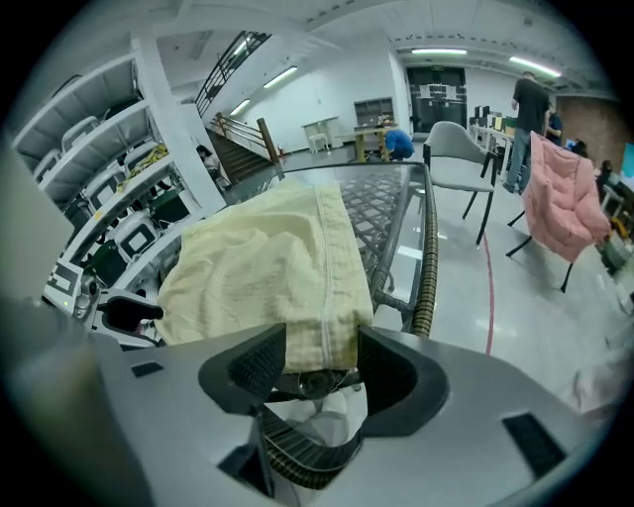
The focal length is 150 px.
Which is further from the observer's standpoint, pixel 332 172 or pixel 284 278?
pixel 332 172

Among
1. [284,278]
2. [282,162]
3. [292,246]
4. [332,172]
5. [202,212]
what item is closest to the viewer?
[284,278]

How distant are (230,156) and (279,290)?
457.6cm

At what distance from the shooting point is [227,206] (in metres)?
0.50

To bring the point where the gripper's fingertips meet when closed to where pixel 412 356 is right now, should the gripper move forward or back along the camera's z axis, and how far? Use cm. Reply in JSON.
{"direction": "back", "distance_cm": 5.7}

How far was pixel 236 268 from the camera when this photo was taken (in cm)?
19.5

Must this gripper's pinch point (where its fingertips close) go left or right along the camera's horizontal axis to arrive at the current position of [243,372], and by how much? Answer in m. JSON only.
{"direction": "left", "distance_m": 0.027}

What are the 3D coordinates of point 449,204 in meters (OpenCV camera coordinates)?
(1.334, -0.501, 1.199)

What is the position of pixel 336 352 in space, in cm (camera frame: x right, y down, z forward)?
(1.3, 7.0, 9.6)

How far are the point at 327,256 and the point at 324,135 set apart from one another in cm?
410.4

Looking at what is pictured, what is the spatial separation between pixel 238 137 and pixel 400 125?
4518mm

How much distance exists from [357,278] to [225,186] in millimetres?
3755

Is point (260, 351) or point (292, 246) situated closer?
point (260, 351)

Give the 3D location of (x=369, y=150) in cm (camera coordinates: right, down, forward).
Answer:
(122.1, -248.5, 307.8)

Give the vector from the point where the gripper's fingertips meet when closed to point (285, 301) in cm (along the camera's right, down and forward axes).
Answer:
(-2.4, -0.7, 3.3)

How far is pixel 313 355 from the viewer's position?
0.324 ft

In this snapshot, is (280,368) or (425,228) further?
(425,228)

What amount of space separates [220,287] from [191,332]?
0.07m

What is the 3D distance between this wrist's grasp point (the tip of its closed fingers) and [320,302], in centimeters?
2.5

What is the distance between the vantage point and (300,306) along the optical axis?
129 mm

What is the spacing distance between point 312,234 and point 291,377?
163mm

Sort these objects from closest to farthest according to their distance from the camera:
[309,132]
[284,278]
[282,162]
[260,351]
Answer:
1. [260,351]
2. [284,278]
3. [309,132]
4. [282,162]

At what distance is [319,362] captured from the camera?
96 mm

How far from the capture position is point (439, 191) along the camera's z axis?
54.88 inches

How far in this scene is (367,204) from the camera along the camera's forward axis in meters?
0.28

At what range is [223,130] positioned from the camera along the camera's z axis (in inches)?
143.16

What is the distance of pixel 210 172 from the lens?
7.315 feet
